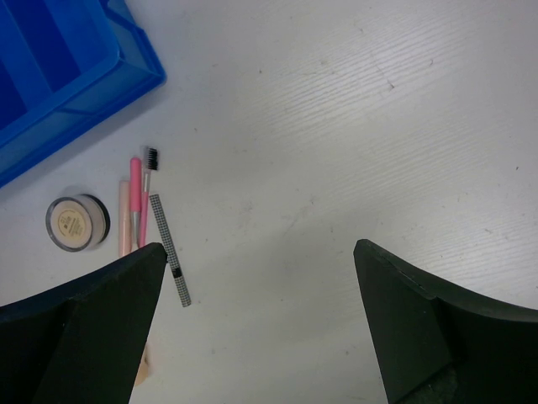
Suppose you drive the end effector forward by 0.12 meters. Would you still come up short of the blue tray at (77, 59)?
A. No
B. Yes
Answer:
B
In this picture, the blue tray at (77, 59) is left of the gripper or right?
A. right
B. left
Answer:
B
